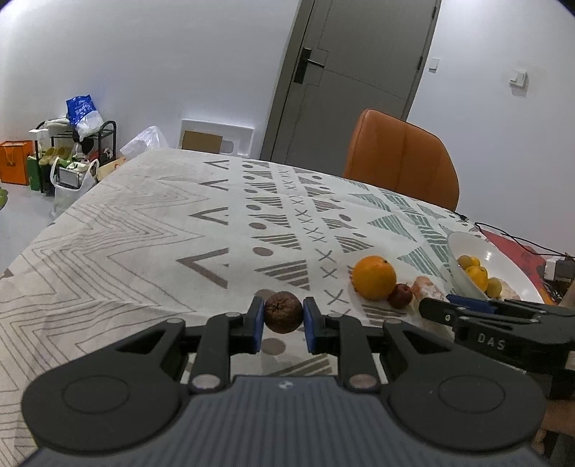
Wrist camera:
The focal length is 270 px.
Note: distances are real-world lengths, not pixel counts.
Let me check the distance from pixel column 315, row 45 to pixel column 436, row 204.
1.183 metres
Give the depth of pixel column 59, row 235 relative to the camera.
0.188 metres
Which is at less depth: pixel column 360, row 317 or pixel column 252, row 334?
Pixel column 252, row 334
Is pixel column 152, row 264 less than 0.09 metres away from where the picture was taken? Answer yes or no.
No
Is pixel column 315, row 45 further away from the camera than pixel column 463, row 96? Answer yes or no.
Yes
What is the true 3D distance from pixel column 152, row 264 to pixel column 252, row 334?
0.141 metres
